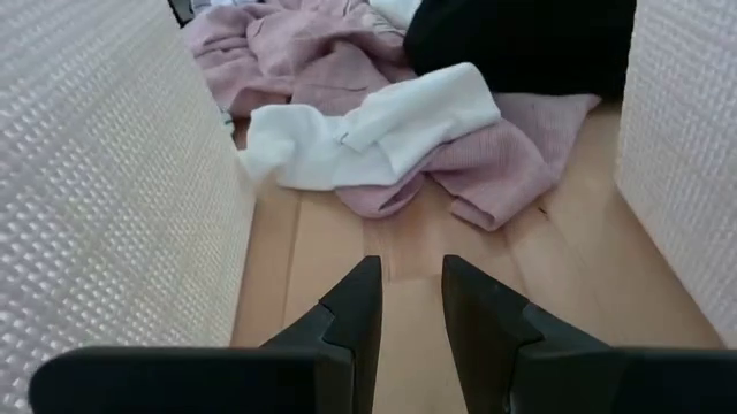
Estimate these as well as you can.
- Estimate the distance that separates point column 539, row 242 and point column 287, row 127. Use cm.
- 16.6 cm.
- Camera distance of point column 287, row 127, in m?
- 0.243 m.
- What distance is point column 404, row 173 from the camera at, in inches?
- 8.5 in.
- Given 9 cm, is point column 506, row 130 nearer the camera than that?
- No.
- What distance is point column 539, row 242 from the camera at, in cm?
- 19.1 cm.
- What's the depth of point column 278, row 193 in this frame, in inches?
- 10.5 in.
